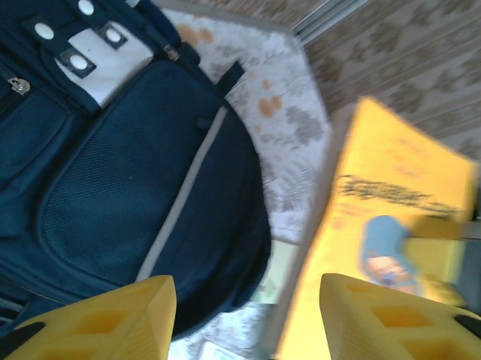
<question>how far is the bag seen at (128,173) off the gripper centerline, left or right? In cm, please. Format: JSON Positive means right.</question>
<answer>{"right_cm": -10.5}</answer>
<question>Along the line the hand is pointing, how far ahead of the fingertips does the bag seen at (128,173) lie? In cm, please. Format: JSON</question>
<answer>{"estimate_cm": 16.8}</answer>
